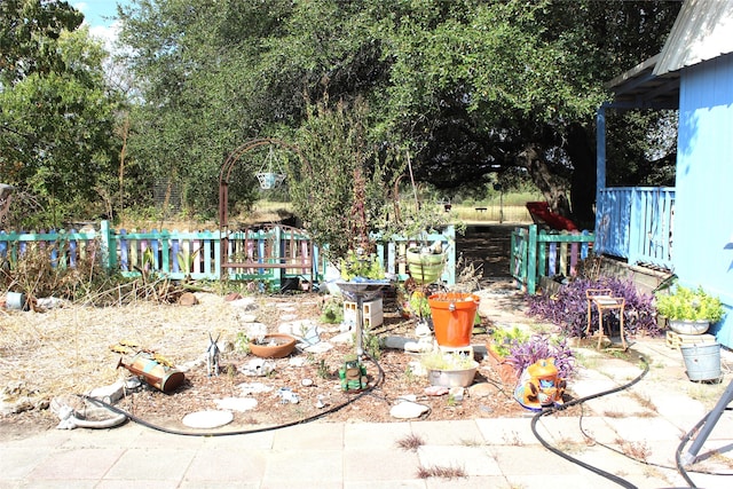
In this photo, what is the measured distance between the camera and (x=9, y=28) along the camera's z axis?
9.33 meters

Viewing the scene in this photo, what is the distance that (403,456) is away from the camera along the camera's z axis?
3.51 meters

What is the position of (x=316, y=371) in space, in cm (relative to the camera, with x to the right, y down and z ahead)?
(-42, 107, 504)

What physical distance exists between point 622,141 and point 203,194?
882cm

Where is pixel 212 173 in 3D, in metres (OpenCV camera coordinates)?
(-2.55, -1.17, 9.91)

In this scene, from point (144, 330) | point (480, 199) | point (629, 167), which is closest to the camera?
point (144, 330)

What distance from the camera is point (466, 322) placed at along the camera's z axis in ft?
16.3

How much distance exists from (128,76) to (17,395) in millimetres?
18283

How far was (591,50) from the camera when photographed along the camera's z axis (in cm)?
796

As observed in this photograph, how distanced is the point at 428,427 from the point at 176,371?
1.94m

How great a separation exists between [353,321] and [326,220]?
114 cm

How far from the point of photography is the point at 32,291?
23.8 ft

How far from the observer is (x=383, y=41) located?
320 inches

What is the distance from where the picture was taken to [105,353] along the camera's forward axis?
534cm

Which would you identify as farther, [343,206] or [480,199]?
[480,199]

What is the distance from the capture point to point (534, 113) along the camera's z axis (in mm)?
8531

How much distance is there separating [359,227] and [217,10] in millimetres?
5901

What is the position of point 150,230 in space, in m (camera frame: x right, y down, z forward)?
(-3.33, -0.21, 9.26)

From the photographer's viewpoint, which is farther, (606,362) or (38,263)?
(38,263)

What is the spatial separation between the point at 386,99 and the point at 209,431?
5.76 metres

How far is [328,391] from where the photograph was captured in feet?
15.1

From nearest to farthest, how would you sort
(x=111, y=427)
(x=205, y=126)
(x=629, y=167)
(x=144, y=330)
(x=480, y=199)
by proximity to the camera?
(x=111, y=427) → (x=144, y=330) → (x=205, y=126) → (x=629, y=167) → (x=480, y=199)

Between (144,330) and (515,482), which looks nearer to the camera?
(515,482)
